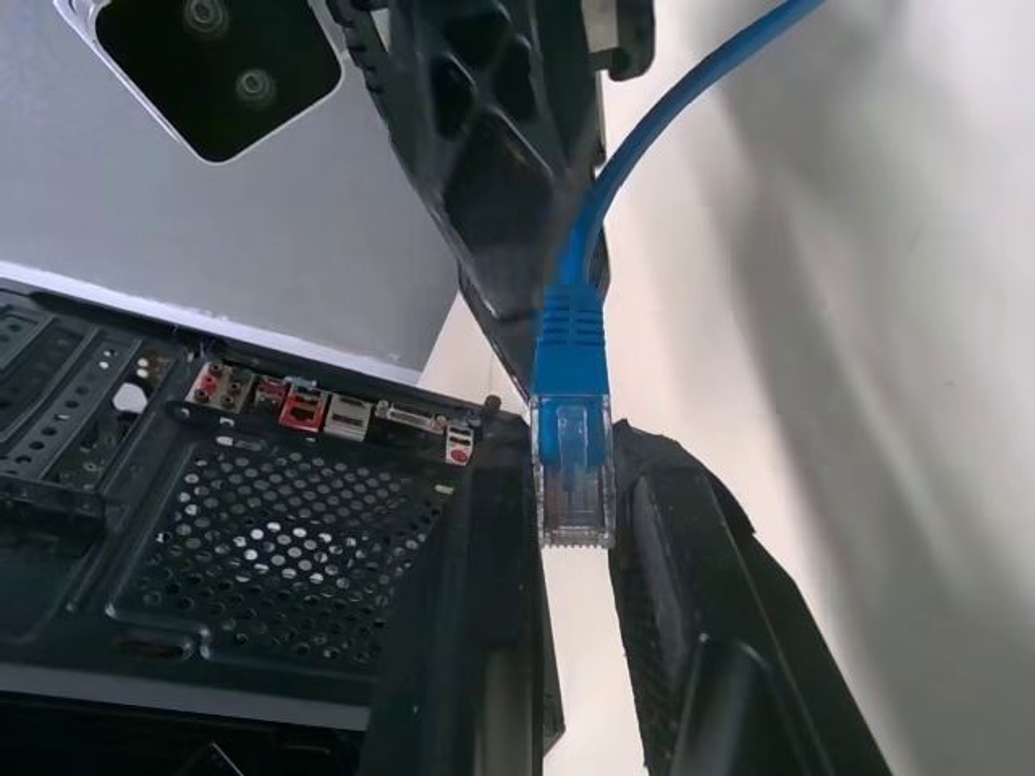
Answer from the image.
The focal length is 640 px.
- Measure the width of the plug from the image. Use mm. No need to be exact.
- 11 mm or so.
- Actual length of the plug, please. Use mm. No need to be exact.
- Approximately 37 mm.
